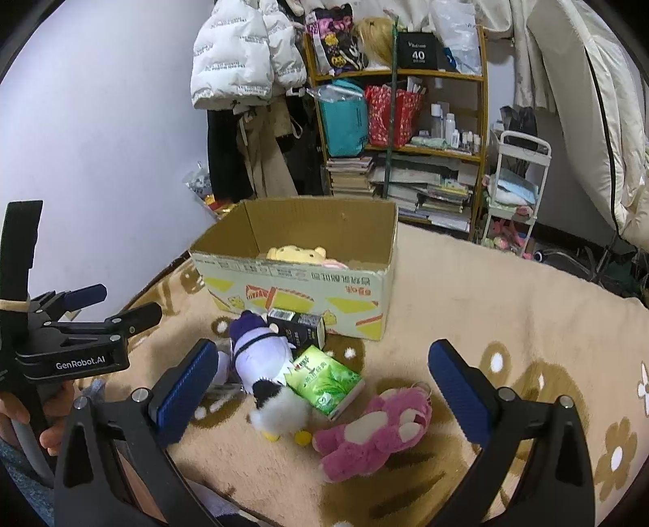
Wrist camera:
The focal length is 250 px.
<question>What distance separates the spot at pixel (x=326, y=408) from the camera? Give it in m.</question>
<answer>0.209 m</answer>
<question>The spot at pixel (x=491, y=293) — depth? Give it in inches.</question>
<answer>12.3 in</answer>
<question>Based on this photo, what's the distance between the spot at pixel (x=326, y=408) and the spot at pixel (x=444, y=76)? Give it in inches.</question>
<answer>40.2 in</answer>
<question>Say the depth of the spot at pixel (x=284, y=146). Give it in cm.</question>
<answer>107.5 cm</answer>
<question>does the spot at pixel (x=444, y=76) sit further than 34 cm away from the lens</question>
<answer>Yep</answer>
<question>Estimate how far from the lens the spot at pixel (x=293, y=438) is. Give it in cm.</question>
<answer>21.5 cm</answer>
